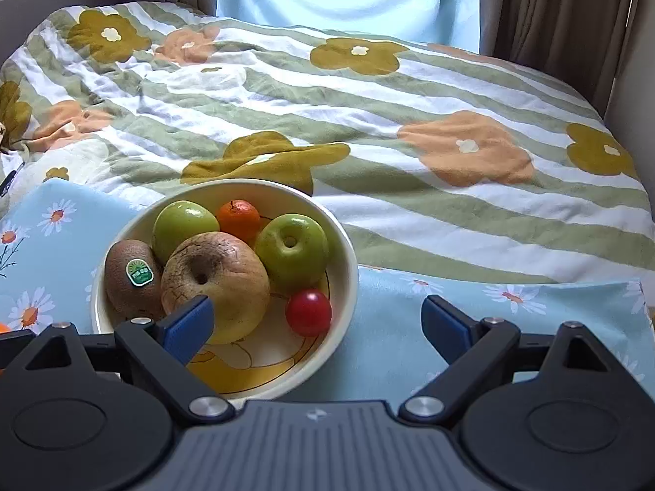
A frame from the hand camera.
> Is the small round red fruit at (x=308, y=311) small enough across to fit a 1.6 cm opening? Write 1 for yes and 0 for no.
0
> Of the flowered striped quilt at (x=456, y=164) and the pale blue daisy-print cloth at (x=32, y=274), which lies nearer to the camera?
pale blue daisy-print cloth
